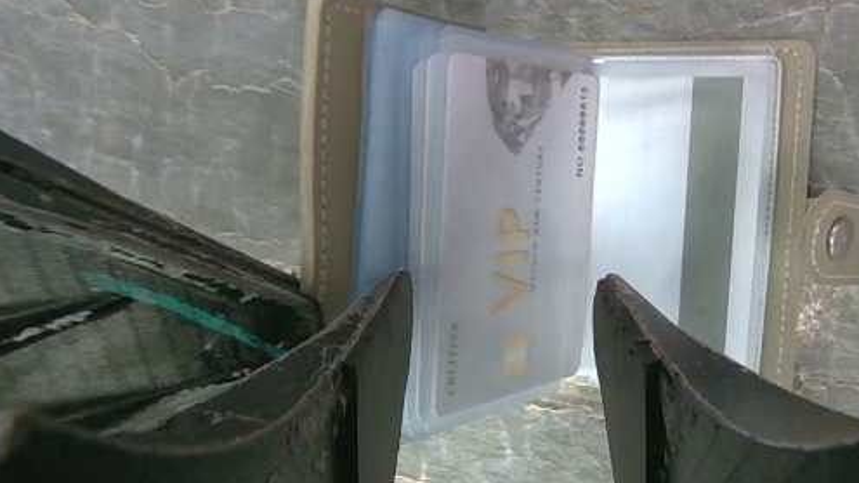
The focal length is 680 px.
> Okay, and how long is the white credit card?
About 8.8 cm
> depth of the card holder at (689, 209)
About 19.3 cm
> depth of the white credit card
About 17.1 cm
